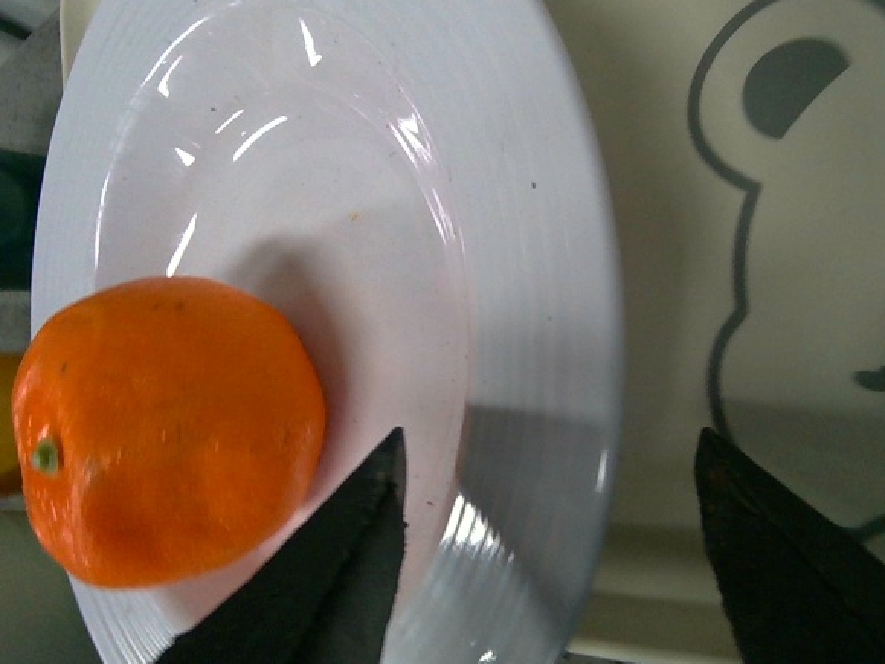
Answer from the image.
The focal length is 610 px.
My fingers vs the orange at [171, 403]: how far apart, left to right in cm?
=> 7.1 cm left, more or less.
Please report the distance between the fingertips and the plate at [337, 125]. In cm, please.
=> 9.6 cm.
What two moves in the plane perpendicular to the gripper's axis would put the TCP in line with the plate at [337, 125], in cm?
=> Shift 4.6 cm left and 3.4 cm up.
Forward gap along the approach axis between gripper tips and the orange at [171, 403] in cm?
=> Something like 1.9 cm.
